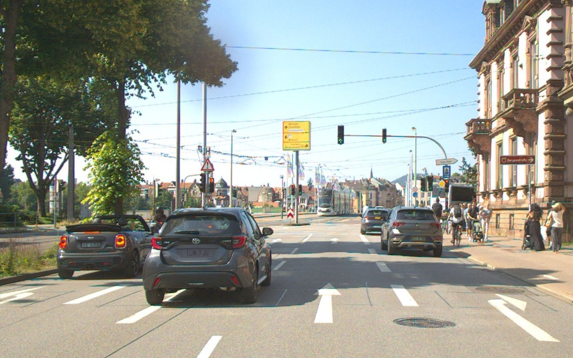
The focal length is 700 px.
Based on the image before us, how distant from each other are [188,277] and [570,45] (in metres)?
19.0

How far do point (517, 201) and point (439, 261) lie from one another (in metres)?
15.3

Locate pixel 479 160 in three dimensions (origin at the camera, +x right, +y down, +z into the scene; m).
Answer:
(11.98, -1.12, 42.67)

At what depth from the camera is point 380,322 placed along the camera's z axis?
896 cm

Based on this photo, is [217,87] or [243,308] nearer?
[243,308]

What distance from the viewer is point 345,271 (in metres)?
16.2

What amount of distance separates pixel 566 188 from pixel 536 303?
1844cm

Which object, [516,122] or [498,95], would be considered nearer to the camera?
[516,122]

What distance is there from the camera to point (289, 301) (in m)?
11.0

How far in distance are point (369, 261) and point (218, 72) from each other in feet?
36.8

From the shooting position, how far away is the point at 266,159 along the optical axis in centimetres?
6153

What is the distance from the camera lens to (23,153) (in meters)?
57.3

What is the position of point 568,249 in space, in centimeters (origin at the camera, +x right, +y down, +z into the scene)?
(974, 232, 2347)

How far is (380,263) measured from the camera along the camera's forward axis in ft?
61.1

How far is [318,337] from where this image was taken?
7.99m

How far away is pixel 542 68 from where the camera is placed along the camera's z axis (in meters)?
29.5

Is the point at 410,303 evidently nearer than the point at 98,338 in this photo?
No

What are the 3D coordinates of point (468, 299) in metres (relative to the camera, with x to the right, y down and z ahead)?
(3.03, 1.91, 11.41)

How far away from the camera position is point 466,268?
1730cm

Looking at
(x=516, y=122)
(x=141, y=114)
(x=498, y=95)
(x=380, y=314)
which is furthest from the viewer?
(x=498, y=95)

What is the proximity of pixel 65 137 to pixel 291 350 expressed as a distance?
55024 mm

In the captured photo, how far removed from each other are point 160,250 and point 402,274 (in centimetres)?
686

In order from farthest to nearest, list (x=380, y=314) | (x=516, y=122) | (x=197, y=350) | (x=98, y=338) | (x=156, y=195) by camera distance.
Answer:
(x=156, y=195)
(x=516, y=122)
(x=380, y=314)
(x=98, y=338)
(x=197, y=350)
